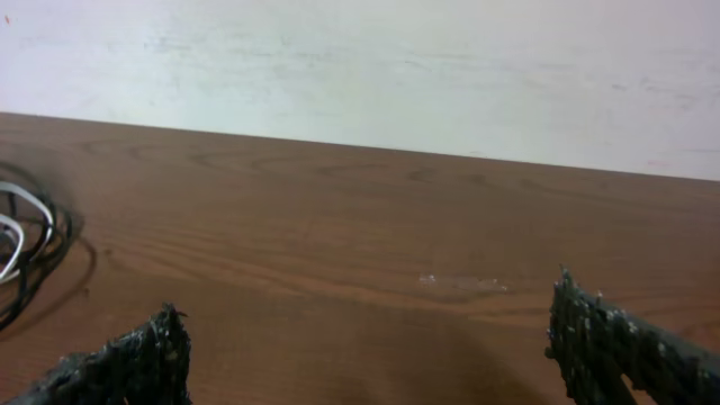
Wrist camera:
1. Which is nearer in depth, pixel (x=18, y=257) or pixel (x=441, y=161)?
pixel (x=18, y=257)
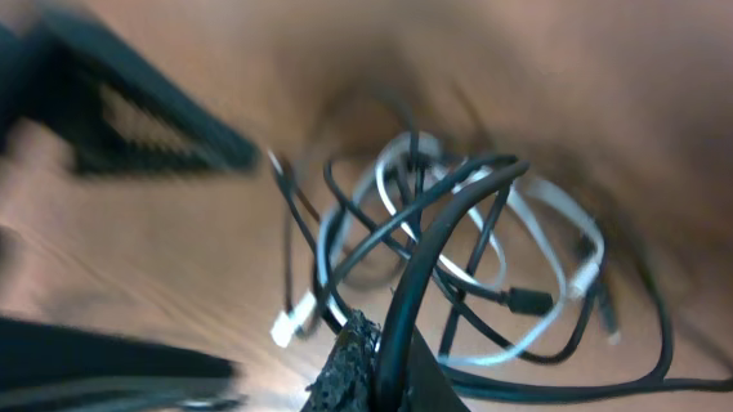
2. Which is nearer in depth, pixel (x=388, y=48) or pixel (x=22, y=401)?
pixel (x=22, y=401)
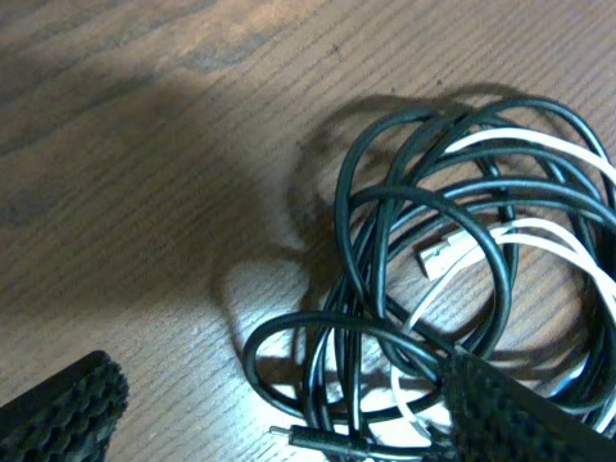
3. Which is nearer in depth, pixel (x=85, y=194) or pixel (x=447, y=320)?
pixel (x=85, y=194)
